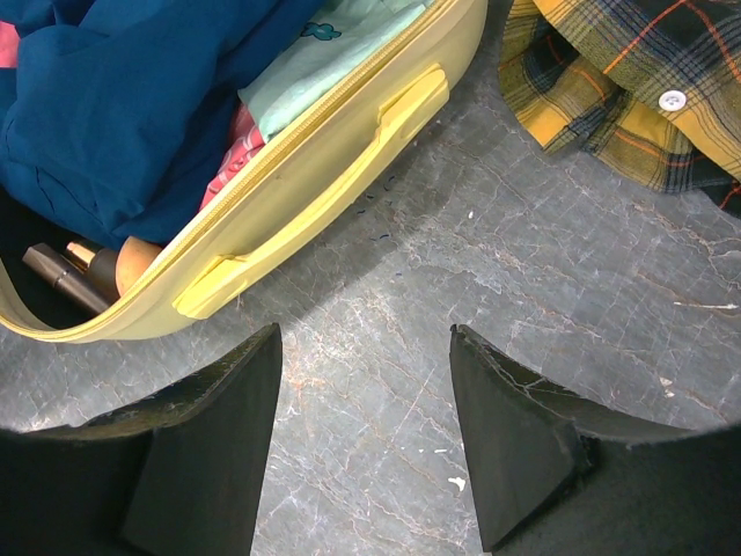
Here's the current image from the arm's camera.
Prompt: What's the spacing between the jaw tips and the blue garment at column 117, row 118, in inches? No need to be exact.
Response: 7 inches

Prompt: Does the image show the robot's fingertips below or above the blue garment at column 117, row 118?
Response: Below

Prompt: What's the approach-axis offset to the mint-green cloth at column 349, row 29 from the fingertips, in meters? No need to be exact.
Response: 0.24 meters

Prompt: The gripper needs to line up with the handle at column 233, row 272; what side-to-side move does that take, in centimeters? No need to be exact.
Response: Left 8 centimeters

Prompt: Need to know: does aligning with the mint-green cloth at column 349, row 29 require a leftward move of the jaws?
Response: Yes

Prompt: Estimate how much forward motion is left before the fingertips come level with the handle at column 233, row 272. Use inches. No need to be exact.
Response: 4 inches

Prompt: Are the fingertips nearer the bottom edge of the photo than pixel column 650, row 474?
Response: No

